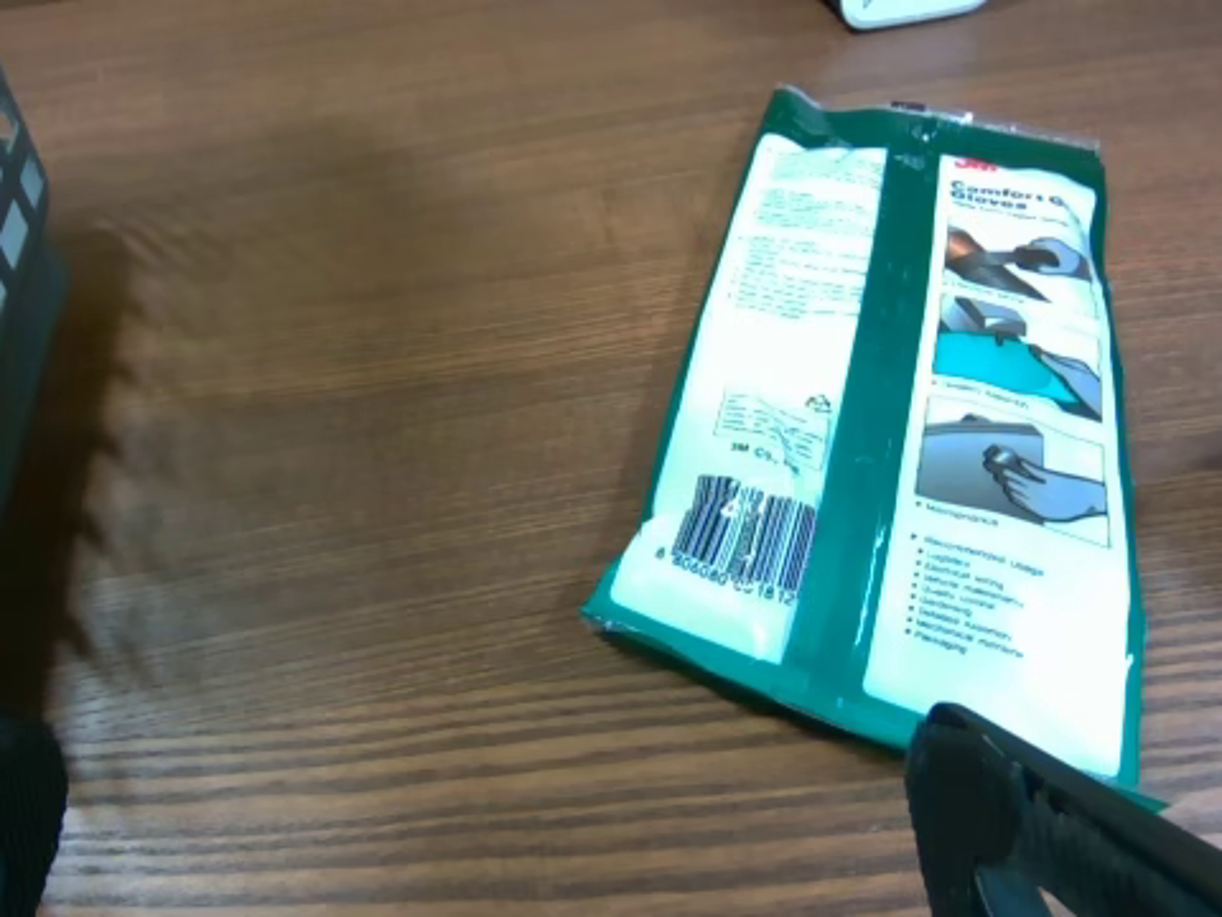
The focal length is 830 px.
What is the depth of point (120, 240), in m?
0.372
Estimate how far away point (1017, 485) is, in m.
0.237
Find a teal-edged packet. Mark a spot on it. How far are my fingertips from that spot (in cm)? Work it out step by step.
Where the fingertips would meet: pixel (483, 753), depth ≈ 9.5 cm
Teal-edged packet: pixel (877, 564), depth ≈ 22.8 cm
Ahead = object depth - fingertip depth = 22.8 - 9.5 = 13.3 cm
Right of the fingertips ≈ 10.7 cm
Down from the fingertips ≈ -0.5 cm
Straight-line distance = sqrt(ahead^2 + right^2 + down^2) = sqrt(13.3^2 + 10.7^2 + (-0.5)^2) = 17.1 cm
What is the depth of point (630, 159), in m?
0.376
